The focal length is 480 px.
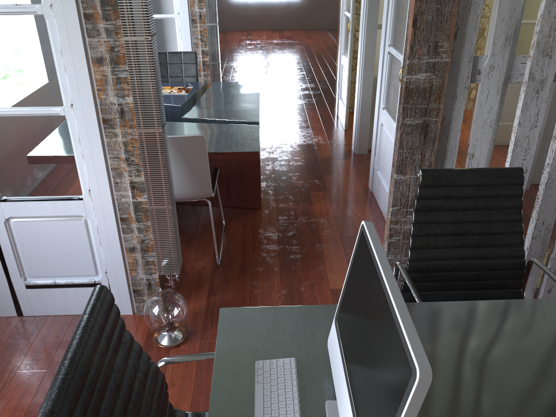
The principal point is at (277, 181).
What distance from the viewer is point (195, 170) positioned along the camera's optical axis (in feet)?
8.88

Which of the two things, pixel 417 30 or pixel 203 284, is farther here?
pixel 203 284

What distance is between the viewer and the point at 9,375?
2285 mm

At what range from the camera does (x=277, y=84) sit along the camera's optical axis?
692 centimetres

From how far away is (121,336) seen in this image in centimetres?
132

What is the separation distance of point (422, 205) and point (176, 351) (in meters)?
1.41

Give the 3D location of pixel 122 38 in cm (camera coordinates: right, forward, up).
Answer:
(-64, 199, 59)

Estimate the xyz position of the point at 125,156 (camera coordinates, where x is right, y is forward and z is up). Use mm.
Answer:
(-706, 2221, 118)

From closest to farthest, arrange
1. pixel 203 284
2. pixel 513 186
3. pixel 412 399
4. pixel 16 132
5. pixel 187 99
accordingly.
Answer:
pixel 412 399, pixel 513 186, pixel 16 132, pixel 203 284, pixel 187 99

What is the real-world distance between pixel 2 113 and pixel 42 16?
485 millimetres

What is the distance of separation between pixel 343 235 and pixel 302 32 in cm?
843

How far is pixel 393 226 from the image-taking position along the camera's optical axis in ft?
7.65

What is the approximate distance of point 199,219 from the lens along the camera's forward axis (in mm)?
3563

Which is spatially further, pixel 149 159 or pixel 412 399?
pixel 149 159

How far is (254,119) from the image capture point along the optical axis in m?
3.56

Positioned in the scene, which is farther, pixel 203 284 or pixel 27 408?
pixel 203 284

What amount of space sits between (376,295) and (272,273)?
2.00 m

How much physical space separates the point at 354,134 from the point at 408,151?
2467 mm

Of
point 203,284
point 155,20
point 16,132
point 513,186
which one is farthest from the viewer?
point 155,20

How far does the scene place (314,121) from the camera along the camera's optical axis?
18.0ft

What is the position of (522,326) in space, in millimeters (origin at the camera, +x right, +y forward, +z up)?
(776, 1528, -459)

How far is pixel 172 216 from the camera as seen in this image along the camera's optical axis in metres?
2.35

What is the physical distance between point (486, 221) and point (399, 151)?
470 millimetres
